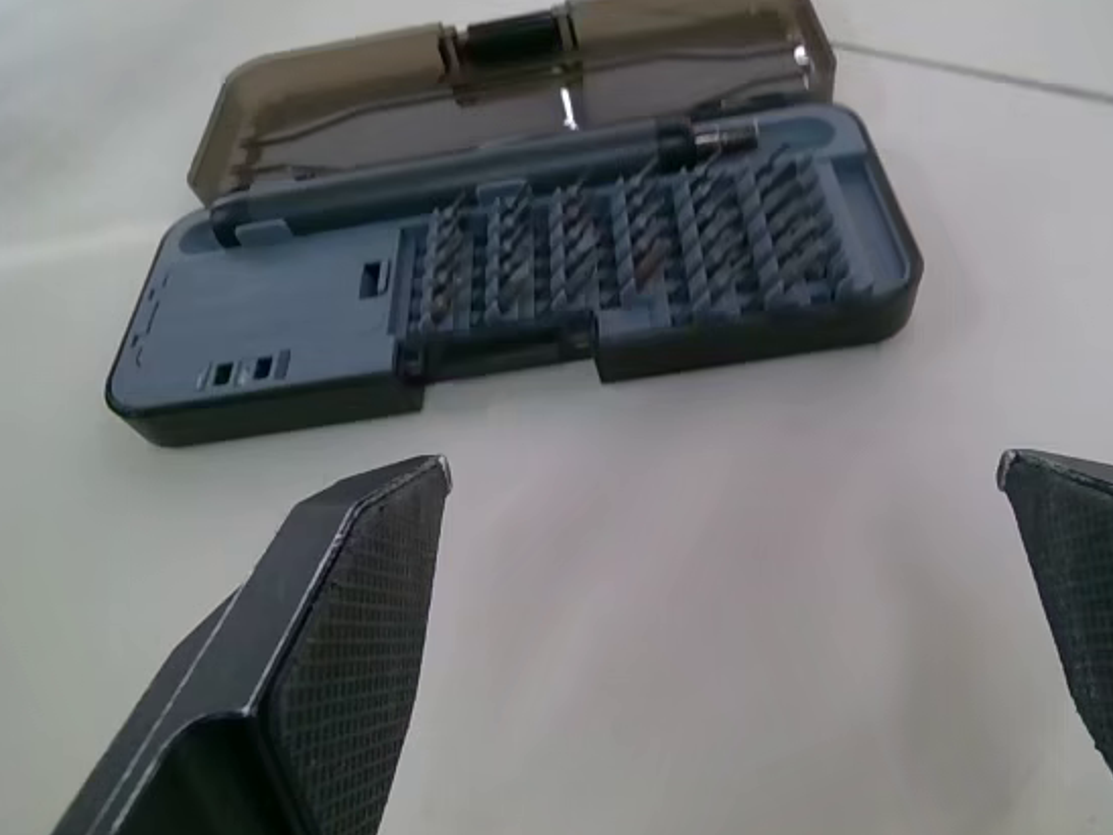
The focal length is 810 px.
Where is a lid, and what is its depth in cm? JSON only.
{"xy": [717, 43], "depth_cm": 27.5}
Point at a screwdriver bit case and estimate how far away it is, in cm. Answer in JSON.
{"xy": [626, 181], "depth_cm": 21.9}
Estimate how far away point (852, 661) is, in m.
0.140
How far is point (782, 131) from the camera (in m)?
0.225
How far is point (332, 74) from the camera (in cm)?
28.9
